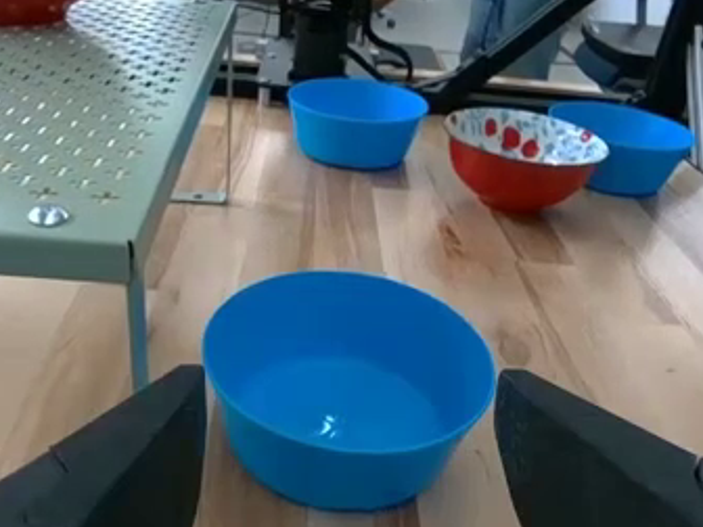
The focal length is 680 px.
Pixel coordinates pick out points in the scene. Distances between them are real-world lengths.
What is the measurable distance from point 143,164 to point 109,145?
19 mm

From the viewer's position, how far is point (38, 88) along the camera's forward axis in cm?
25.9

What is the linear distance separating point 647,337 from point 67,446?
0.407 m

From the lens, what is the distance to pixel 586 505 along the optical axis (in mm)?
82

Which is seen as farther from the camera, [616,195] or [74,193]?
[616,195]

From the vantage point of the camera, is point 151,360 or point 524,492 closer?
point 524,492

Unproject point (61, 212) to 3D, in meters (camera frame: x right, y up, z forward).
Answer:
(-0.076, 0.013, 0.173)

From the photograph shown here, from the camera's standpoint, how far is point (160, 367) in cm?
34.0

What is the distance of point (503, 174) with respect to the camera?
518 millimetres

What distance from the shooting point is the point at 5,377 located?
0.315 metres

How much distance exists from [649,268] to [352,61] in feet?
1.324

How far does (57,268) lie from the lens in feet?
0.538

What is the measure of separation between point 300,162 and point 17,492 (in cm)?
56.0

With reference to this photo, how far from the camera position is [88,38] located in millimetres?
336

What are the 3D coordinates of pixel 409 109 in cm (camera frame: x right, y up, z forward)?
(5.1, 13.9, 62.7)

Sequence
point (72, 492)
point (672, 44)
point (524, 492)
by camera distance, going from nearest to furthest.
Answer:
point (72, 492) < point (524, 492) < point (672, 44)

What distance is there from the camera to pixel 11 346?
33.5 centimetres

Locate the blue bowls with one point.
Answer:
(348, 385)
